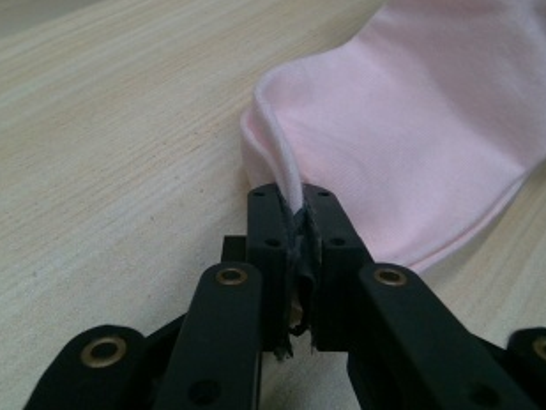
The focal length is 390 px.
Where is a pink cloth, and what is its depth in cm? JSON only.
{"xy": [414, 119], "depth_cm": 13.9}
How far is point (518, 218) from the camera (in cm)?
12.9
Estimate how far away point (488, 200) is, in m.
0.120
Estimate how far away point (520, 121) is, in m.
0.140
